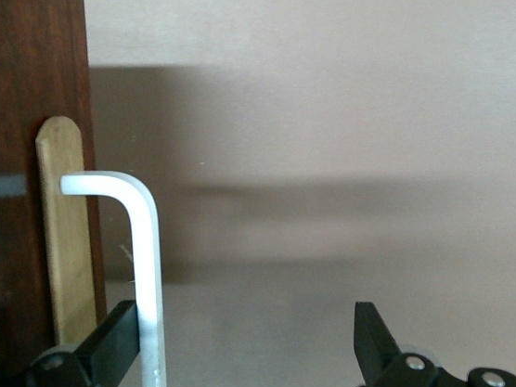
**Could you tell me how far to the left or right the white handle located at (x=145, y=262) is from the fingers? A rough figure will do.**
Left 0.04 meters.

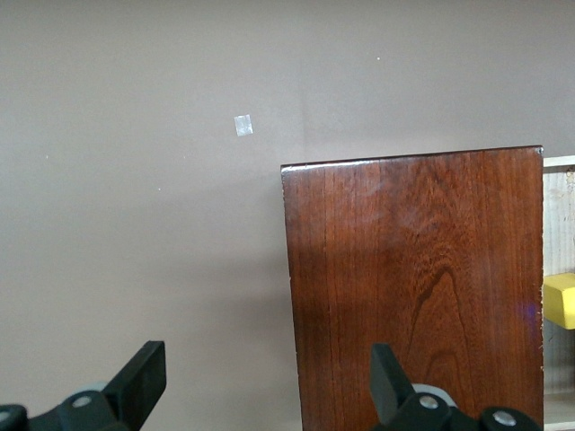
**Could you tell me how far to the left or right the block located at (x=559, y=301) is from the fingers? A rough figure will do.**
Right 0.32 meters.

